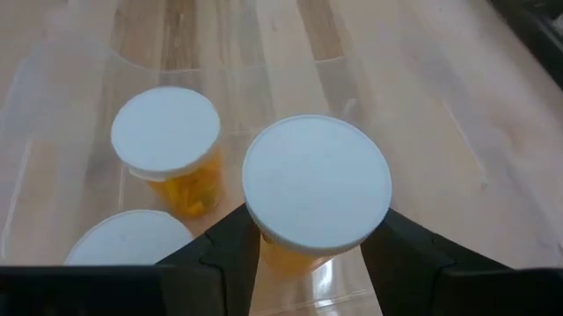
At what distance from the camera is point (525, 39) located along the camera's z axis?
0.290 meters

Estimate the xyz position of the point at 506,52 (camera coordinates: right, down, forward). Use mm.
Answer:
(224, -107, 282)

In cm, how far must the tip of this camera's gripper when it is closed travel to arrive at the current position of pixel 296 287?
7.6

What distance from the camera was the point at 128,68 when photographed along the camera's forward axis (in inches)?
8.96

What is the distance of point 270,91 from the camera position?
0.229 meters

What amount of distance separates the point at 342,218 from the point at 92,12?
298 mm

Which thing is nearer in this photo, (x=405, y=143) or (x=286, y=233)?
(x=286, y=233)

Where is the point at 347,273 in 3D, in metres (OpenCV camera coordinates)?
(0.038, 0.067, 0.167)

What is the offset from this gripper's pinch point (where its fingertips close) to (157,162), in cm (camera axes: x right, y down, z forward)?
(-6.0, -1.7, 0.4)

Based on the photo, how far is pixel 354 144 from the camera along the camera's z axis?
92mm

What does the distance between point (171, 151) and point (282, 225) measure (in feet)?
0.206

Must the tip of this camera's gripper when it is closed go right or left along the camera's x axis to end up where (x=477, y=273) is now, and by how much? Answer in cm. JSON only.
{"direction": "right", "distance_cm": 2.5}

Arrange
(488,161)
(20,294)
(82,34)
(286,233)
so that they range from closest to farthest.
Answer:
(20,294) → (286,233) → (488,161) → (82,34)

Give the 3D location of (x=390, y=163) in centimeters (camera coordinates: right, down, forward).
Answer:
(7.8, 0.3, 20.6)

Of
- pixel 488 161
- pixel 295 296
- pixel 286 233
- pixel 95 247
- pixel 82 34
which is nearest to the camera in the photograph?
pixel 286 233

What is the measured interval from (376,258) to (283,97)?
164 millimetres

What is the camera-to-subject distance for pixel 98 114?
0.670 feet

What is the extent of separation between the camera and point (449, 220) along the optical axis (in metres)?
0.189

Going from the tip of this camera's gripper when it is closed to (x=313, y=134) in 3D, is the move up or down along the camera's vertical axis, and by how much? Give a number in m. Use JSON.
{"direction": "up", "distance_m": 0.026}

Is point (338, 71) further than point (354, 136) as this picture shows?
Yes

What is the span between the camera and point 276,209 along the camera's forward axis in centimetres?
7.9

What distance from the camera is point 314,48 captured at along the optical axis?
25.8cm

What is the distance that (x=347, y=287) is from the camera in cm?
16.4

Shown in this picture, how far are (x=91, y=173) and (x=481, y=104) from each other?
306 mm

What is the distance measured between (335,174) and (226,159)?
0.123 meters

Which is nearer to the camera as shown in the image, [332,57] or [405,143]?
[405,143]

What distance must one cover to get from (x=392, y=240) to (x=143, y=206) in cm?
15.2
